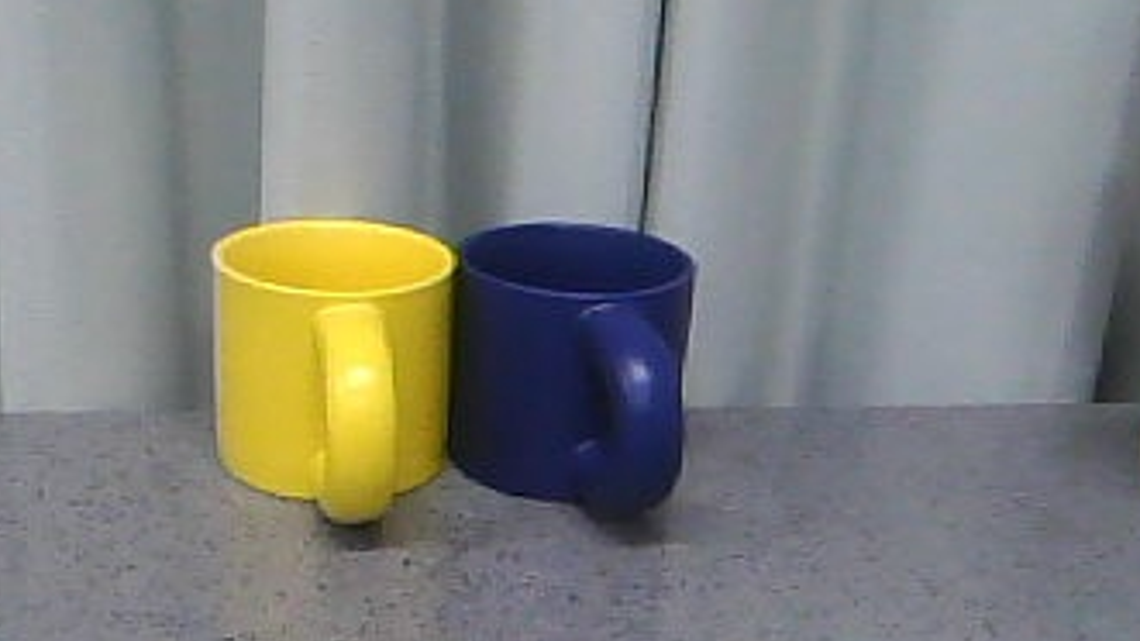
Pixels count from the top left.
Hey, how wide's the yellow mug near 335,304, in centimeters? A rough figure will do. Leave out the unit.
8
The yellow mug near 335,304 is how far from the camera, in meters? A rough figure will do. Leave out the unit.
0.58
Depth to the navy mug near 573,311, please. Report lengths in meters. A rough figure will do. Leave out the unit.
0.58
